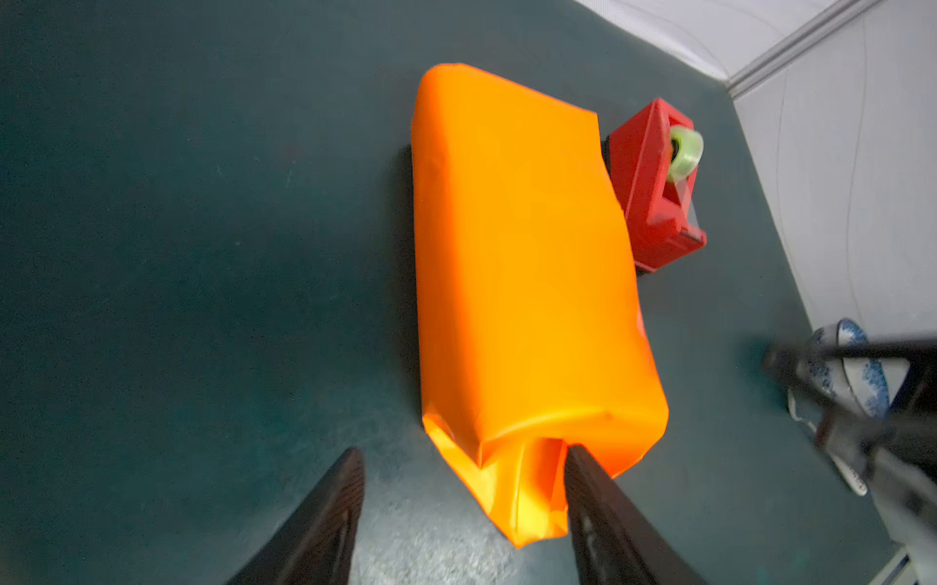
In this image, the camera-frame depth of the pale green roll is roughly 31.5 cm.
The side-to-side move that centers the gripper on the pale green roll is 21.7 cm right.
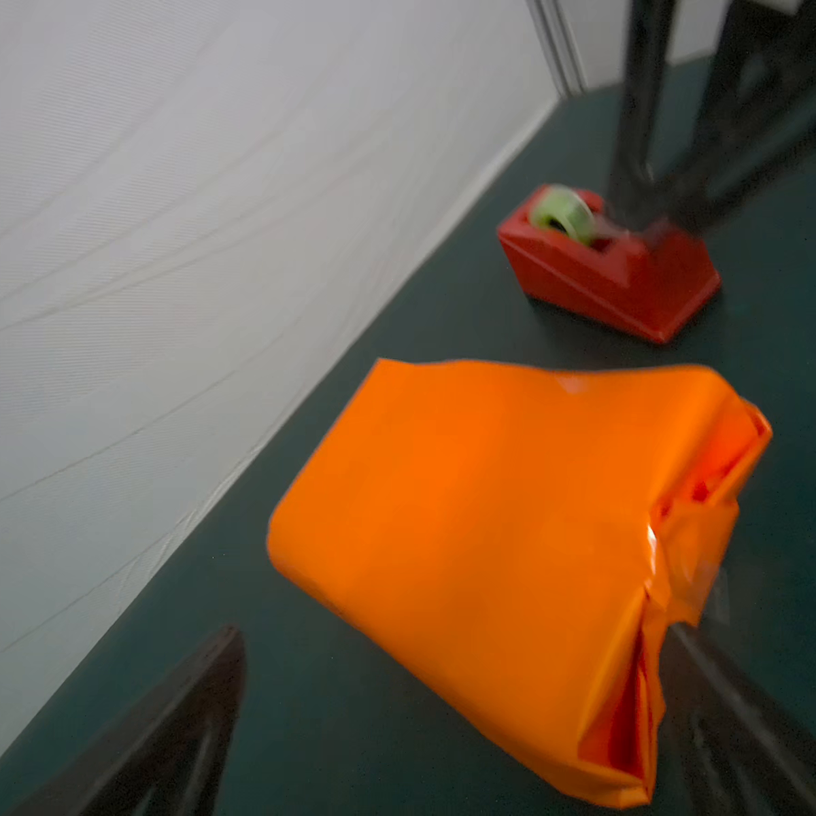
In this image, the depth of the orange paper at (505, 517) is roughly 18.3 cm.
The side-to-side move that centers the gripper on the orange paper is 2.5 cm right.
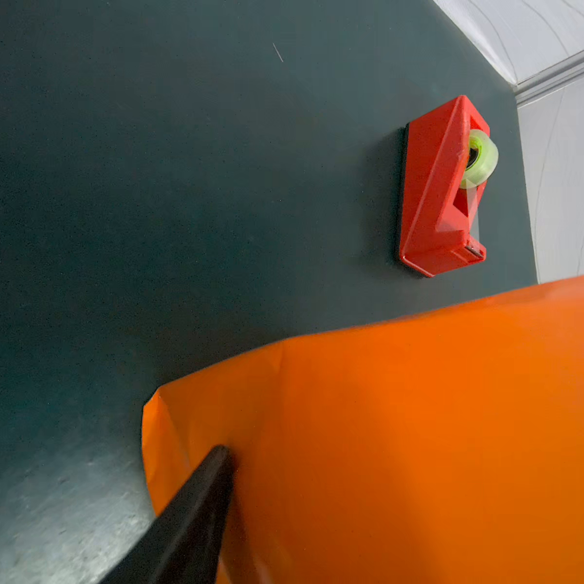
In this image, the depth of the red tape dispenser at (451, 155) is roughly 30.1 cm.
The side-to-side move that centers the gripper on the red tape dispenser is 12.6 cm right.
